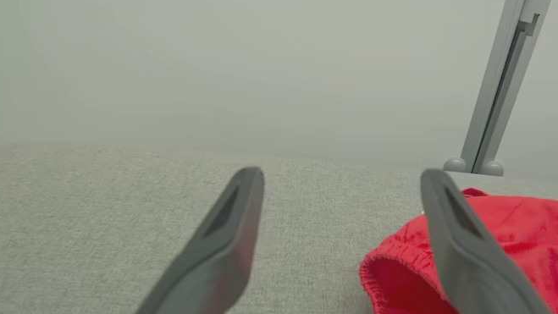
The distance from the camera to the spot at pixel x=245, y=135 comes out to 76.0 cm.
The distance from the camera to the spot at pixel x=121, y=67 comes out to 73.8 cm.
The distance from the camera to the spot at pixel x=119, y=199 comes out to 35.9 cm.
